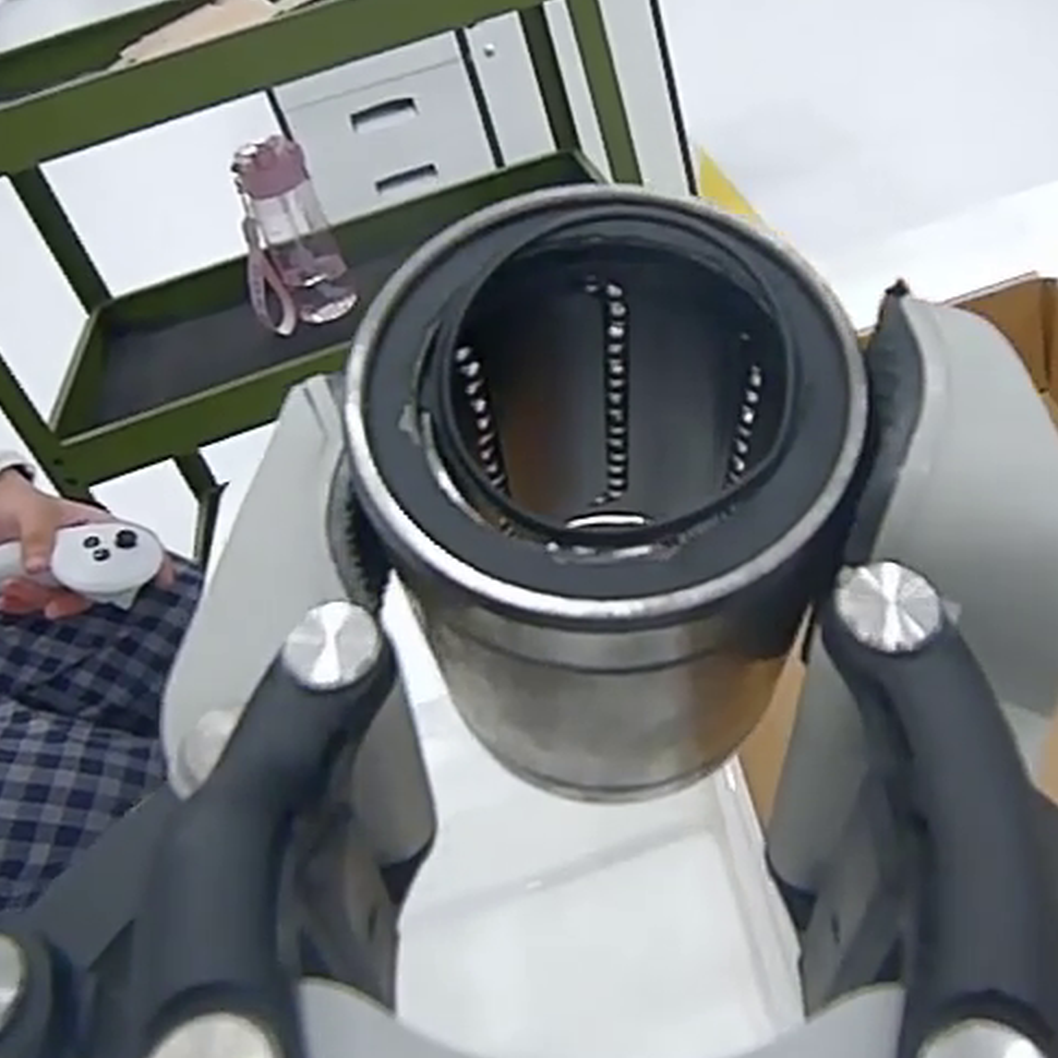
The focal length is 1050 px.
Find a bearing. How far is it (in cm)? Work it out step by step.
Position in the image: (594, 583)
Edge pixels: (405, 586), (867, 359)
Size in the image = √((867 − 405)² + (586 − 359)²) = 515 px
Real size ≈ 5.1 cm
Distance = focal length × real size ÷ size in the image = 1050 × 5.1 ÷ 515 = 10.4 cm
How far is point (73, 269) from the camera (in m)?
1.262
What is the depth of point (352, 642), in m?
0.088
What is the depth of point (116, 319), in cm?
128.6
